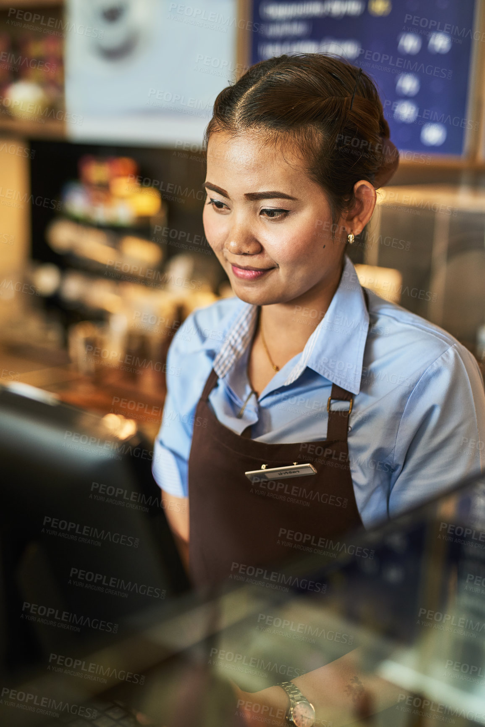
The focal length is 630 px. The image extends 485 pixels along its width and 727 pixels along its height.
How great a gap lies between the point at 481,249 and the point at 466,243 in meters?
0.04

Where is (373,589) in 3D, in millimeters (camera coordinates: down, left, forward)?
(211, -123, 592)

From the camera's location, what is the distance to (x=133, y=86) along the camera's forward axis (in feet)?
7.54

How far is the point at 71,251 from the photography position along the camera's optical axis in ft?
9.96

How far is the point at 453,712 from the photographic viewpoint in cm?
55

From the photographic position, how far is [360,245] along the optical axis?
109 cm

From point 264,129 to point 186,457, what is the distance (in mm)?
593

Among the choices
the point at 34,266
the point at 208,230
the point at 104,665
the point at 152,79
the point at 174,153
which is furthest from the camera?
the point at 34,266

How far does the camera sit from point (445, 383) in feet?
2.59

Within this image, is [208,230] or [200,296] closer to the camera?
[208,230]

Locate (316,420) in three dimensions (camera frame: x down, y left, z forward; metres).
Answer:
(0.08, -0.10, 0.89)

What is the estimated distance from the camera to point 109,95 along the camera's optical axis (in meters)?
2.37

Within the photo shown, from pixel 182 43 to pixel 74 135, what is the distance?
668 mm

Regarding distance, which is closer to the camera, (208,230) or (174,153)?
(208,230)

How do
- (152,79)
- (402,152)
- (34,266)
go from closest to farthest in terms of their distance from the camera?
(402,152)
(152,79)
(34,266)

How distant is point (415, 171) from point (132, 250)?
1389 millimetres

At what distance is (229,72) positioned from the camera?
2.05 metres

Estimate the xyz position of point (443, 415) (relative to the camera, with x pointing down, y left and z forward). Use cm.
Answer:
(7, -25, 80)

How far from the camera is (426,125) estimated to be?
1711 millimetres

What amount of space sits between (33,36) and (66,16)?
0.50 meters

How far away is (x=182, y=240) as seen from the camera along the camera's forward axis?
2787 mm

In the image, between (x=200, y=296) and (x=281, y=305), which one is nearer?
(x=281, y=305)

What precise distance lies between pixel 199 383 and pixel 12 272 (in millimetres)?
2511
